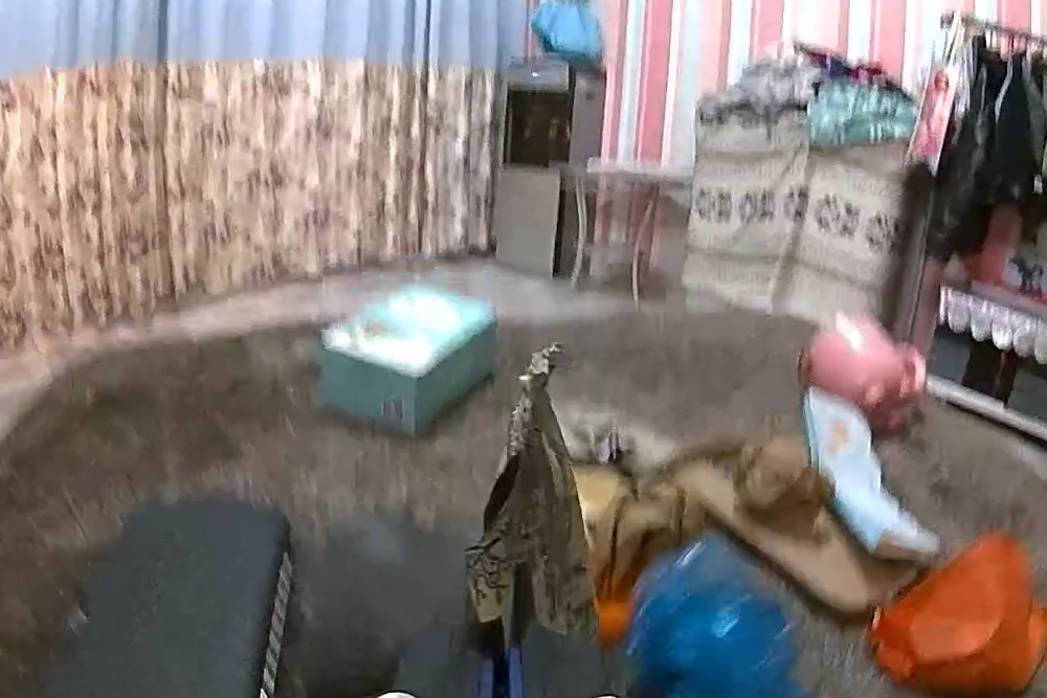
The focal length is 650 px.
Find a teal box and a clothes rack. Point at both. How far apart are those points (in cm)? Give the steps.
Teal box: pixel (420, 347), depth ≈ 39.0 cm
Clothes rack: pixel (955, 18), depth ≈ 145.5 cm
Gap across the image ≈ 209.4 cm
Depth gap = 145.5 - 39.0 = 106.5 cm
Straight-line distance = √(gap across the image² + depth gap²) = √(209.4² + 106.5²) = 234.9 cm
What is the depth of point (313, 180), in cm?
249.4
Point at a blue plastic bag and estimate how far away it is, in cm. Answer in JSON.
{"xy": [710, 640], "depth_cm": 17.9}
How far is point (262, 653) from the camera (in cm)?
21.5
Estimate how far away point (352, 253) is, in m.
2.780
